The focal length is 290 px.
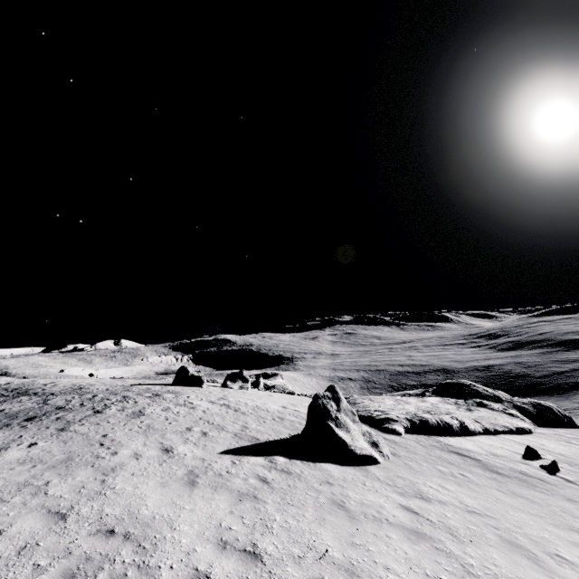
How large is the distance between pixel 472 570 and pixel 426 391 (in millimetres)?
32874

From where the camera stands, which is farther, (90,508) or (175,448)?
(175,448)

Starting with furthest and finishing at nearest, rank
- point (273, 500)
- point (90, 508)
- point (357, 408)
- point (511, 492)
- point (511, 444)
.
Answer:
point (357, 408) > point (511, 444) > point (511, 492) > point (273, 500) > point (90, 508)

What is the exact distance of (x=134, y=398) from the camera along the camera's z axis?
1911 centimetres

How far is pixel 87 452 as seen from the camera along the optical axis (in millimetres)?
9578

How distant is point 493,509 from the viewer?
8719mm

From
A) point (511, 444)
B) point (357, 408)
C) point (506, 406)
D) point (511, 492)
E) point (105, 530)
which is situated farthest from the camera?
point (506, 406)

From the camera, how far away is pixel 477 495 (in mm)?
9625

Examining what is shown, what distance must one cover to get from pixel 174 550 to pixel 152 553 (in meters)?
0.37

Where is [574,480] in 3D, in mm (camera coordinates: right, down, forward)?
(12224, 8195, 12398)

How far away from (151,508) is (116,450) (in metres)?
4.29

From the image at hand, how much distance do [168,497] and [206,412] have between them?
9.49m

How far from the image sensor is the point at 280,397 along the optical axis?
27672mm

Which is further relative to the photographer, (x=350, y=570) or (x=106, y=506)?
(x=106, y=506)

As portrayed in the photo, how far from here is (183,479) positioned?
26.8ft

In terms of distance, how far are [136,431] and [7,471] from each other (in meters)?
4.18

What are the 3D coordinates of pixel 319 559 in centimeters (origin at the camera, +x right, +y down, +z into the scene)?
(59, 521, 559)

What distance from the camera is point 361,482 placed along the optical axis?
9.38m

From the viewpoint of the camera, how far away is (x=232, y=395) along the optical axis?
2416cm

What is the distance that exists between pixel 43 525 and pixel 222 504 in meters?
3.55

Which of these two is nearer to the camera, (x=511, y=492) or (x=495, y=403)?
(x=511, y=492)

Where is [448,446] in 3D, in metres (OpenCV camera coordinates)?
(8.48, 8.39, 15.47)

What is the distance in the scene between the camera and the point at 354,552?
19.5 feet
